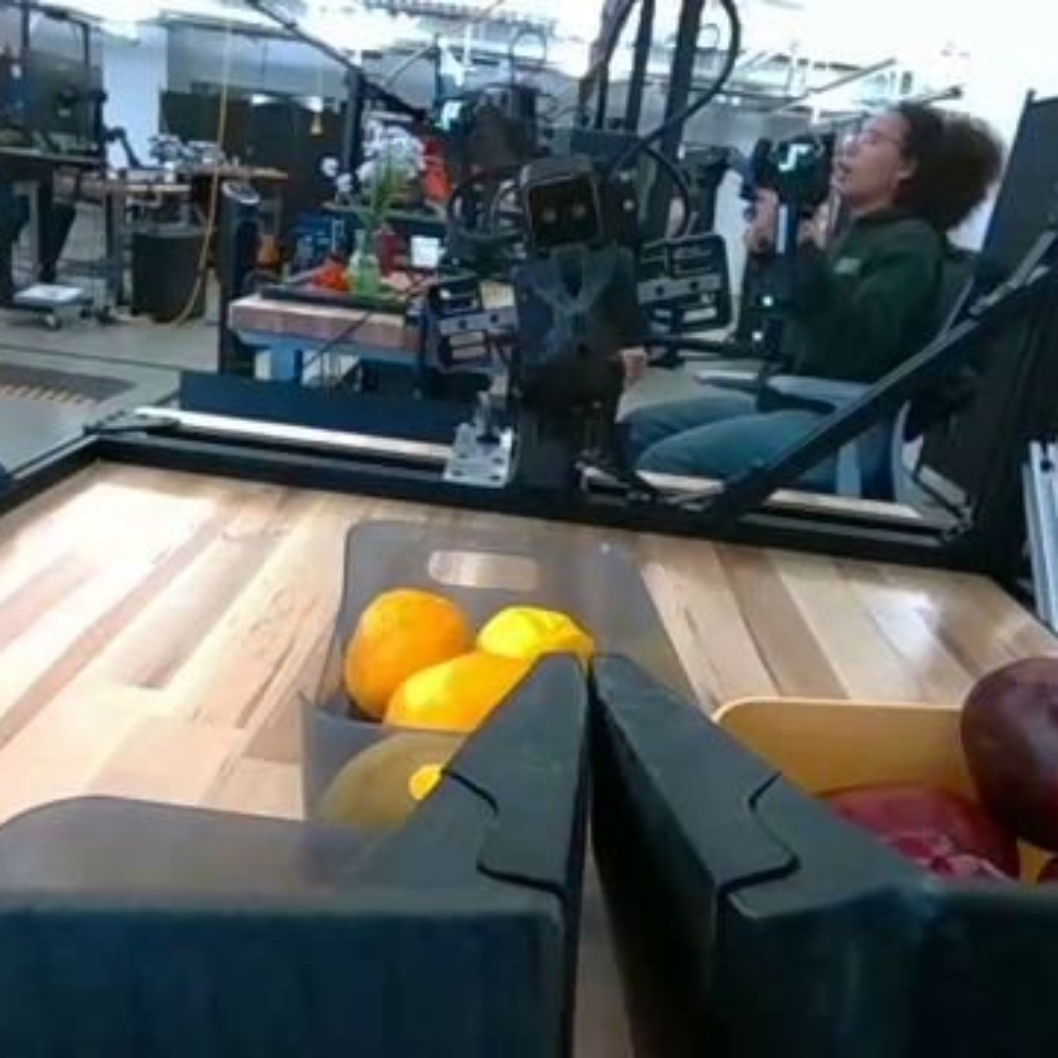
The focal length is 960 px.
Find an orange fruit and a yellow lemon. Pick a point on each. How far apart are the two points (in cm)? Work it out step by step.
Orange fruit: pixel (412, 627), depth: about 43.7 cm
Yellow lemon: pixel (515, 636), depth: about 45.2 cm
Gap in the image plane: about 4.8 cm
Depth gap = 45.2 - 43.7 = 1.5 cm
Total distance = sqrt(gap in the image plane^2 + depth gap^2) = sqrt(4.8^2 + 1.5^2) = 5.0 cm
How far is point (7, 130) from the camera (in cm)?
485.1
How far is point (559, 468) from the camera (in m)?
0.76
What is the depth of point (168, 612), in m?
0.53
